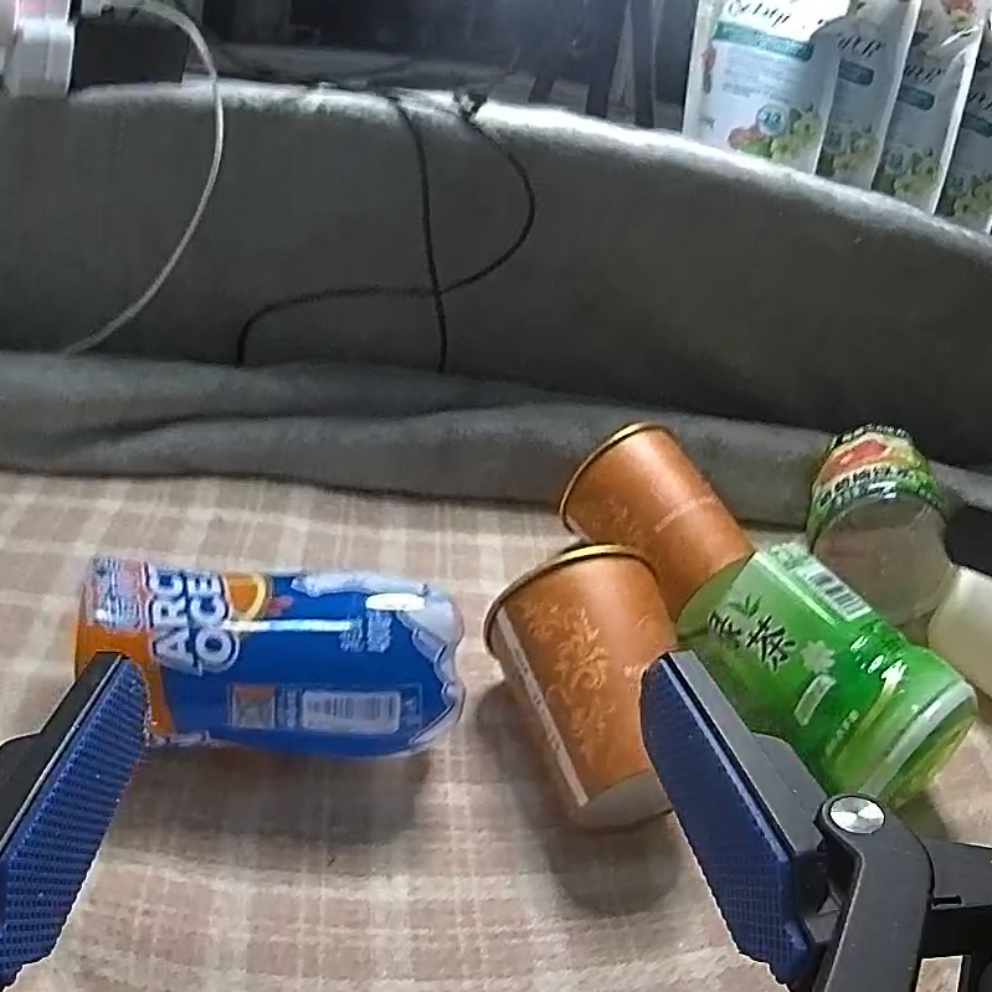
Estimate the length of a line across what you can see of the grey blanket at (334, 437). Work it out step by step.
True size: about 6.4 cm
Edge pixels: (331, 485), (339, 367)
Size in the image = sqrt((339 - 331)^2 + (485 - 367)^2) = 118 px
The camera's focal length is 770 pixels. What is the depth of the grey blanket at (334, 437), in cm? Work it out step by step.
Depth = focal length * true size / size in the image = 770 * 6.4 / 118 = 41.8 cm
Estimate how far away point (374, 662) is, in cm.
22.9
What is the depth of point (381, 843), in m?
0.230
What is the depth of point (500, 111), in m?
0.371
